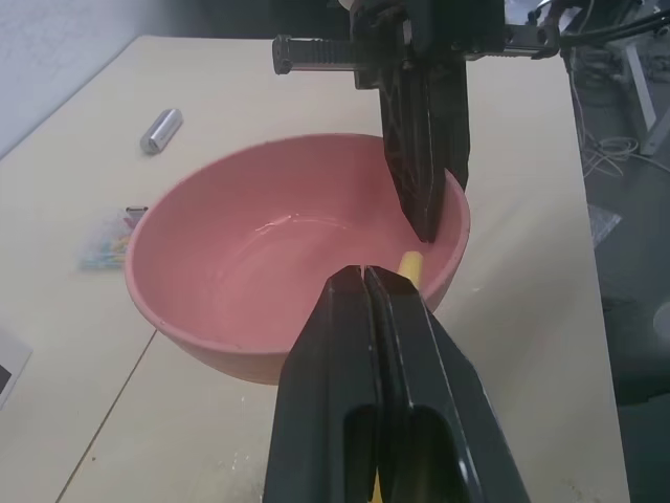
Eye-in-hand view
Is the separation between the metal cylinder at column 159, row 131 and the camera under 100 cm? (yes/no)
Yes.

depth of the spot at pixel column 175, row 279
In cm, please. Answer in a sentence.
The spot at pixel column 175, row 279 has a depth from the camera of 18.0 cm.

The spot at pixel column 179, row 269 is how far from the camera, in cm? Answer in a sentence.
The spot at pixel column 179, row 269 appears at a camera distance of 18.5 cm.

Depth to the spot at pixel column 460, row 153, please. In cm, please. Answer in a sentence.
Seen from the camera, the spot at pixel column 460, row 153 lies at a depth of 16.8 cm.

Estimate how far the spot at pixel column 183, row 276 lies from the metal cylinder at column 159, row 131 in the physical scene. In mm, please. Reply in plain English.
Straight-line distance, the metal cylinder at column 159, row 131 to the spot at pixel column 183, row 276: 430 mm.

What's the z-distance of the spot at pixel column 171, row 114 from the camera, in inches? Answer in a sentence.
The range from the camera to the spot at pixel column 171, row 114 is 22.5 in.

